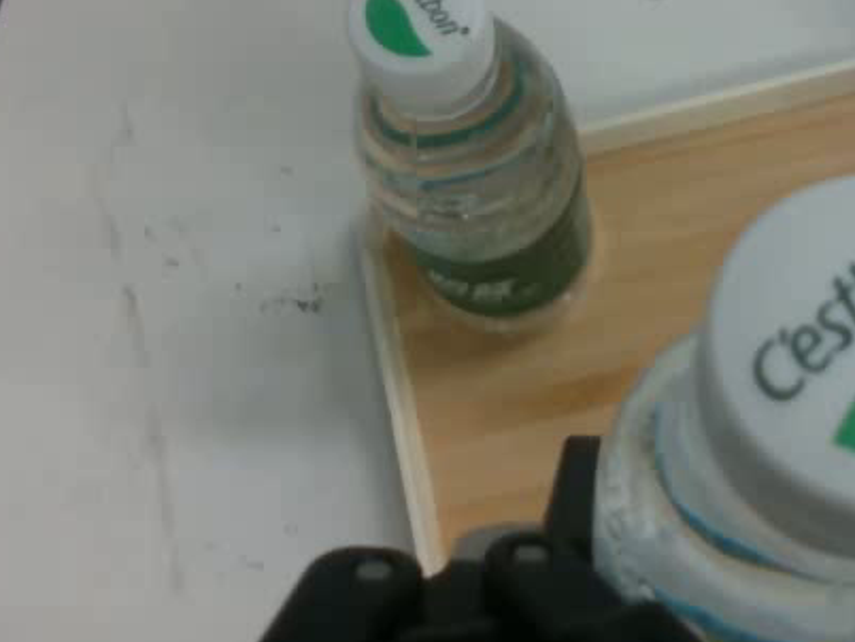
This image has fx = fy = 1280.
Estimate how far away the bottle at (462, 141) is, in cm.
33.7
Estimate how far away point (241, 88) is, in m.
0.49
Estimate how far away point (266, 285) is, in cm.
47.1
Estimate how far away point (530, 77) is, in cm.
32.2
